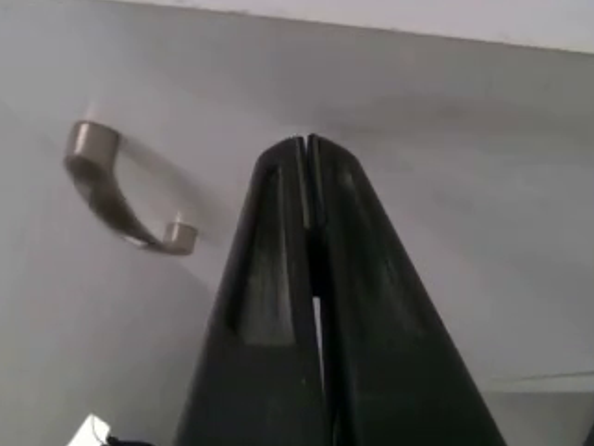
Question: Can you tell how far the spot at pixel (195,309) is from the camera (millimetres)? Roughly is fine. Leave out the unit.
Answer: 871

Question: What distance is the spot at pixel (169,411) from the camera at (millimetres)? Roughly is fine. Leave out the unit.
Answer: 848

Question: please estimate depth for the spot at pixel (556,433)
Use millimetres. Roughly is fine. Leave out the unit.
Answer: 889

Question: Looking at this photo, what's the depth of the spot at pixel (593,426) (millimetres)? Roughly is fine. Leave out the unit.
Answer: 889

